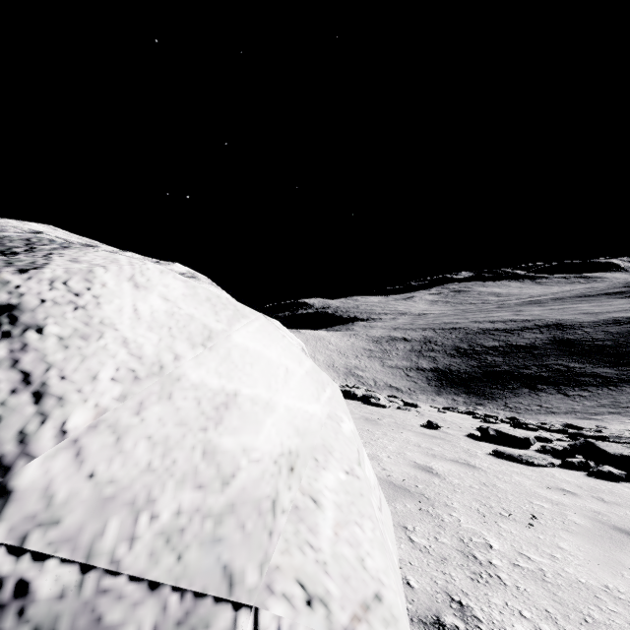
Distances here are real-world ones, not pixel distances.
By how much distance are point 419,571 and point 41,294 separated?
3.02m

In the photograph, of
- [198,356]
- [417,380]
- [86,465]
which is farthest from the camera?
[417,380]

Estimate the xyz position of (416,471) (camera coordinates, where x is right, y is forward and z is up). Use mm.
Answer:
(1559, 4820, -2388)

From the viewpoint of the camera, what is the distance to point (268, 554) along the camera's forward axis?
3.17 feet

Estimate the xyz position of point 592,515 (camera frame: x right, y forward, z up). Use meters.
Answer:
(3.51, 3.98, -2.53)

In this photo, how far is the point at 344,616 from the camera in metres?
1.01

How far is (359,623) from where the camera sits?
1036 mm

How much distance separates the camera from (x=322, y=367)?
73.8 metres

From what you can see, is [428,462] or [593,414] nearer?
[428,462]

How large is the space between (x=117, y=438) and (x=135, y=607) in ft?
1.46

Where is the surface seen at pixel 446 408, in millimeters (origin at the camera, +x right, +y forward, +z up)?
(9445, 22641, -6686)

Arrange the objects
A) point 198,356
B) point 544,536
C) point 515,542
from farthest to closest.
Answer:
point 544,536 → point 515,542 → point 198,356

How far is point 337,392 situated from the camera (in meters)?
1.79

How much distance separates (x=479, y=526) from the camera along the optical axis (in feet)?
10.8

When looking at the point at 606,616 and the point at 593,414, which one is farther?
the point at 593,414

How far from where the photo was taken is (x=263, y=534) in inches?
39.3

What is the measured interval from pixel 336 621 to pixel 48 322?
1464 millimetres

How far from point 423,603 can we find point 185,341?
231cm

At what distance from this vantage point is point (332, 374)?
231 feet

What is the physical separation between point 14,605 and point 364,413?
9.87 m

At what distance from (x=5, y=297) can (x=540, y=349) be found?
89.8 m

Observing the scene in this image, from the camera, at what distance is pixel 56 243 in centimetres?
191

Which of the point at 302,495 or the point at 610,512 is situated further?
the point at 610,512
